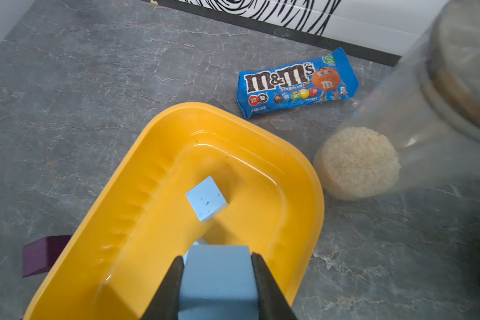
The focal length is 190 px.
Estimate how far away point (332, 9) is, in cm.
25.3
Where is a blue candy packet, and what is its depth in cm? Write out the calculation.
Location: (296, 85)
Opposite edges: (237, 98), (353, 71)
Span in pixels = √((353 - 237)² + (98 - 71)²) = 119 px
True span ≈ 13.6 cm
Depth = focal length × true span / span in pixels = 190 × 13.6 / 119 = 21.7 cm
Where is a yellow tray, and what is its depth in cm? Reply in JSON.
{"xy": [140, 226], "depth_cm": 21.5}
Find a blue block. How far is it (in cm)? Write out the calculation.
Location: (219, 295)
Opposite edges: (180, 286), (256, 286)
Span in pixels = 256 - 180 = 76 px
True span ≈ 2.9 cm
Depth = focal length × true span / span in pixels = 190 × 2.9 / 76 = 7.2 cm
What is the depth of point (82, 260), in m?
0.171
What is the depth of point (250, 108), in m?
0.229
